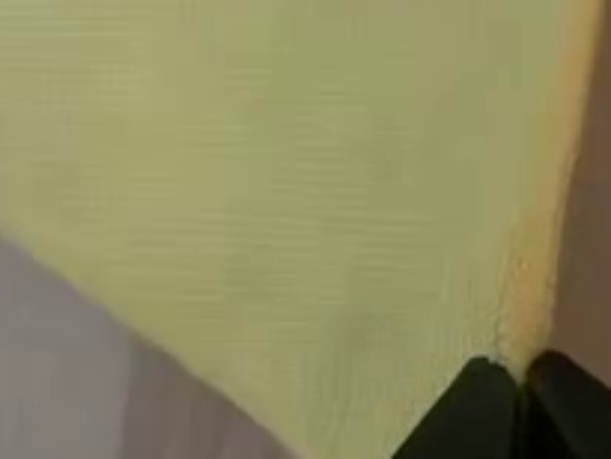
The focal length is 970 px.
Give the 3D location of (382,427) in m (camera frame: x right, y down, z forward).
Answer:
(0.011, 0.028, 0.135)

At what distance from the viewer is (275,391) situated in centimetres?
14.2

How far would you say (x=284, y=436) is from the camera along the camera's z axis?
142 millimetres

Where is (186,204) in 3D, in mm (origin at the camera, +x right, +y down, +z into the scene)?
(-17, -4, 147)

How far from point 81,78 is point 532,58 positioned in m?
0.070

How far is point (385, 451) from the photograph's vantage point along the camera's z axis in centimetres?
13.4

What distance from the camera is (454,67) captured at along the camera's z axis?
133 mm

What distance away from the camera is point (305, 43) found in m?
0.141

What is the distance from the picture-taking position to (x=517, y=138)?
13.0cm

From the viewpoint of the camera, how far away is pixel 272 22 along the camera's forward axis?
14.3cm

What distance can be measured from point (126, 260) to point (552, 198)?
0.066m

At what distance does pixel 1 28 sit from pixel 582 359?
0.105 meters

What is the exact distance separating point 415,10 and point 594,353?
5.4 centimetres

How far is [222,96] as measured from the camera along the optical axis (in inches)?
5.73

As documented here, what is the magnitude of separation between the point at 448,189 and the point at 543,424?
5.2cm

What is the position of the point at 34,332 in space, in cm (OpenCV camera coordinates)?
(-4.4, 1.7, 16.4)

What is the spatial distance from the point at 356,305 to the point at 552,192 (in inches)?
1.25

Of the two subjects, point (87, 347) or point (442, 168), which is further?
point (87, 347)

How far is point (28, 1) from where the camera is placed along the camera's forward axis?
159 millimetres
